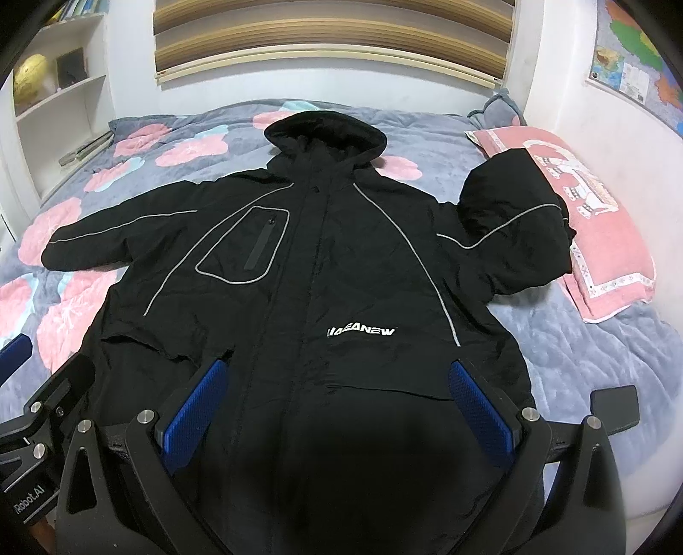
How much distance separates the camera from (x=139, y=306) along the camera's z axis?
0.26 metres

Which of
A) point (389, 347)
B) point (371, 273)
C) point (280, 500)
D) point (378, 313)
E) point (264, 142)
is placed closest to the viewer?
point (280, 500)

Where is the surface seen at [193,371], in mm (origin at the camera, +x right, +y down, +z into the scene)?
(-140, 85, 213)

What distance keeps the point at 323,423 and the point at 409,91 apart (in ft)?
3.50

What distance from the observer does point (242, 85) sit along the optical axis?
74.1cm

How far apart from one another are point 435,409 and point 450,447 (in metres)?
0.04

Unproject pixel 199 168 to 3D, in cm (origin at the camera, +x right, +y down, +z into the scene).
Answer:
(-34.6, -28.0, 53.6)

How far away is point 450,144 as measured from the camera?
2.273 ft

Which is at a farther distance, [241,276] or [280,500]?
[241,276]

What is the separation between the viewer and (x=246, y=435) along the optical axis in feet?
0.63

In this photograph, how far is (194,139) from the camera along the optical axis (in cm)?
65.0

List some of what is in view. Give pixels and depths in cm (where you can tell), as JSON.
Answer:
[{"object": "pink pillow", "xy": [606, 239]}, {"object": "white lettering", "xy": [362, 328], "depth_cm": 25.4}]

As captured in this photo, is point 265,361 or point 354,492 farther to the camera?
point 265,361

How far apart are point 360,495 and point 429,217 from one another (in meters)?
0.40

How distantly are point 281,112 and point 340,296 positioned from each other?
0.79 meters

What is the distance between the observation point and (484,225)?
1.127ft

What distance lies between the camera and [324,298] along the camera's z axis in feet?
0.99

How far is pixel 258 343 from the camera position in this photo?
25.8 cm
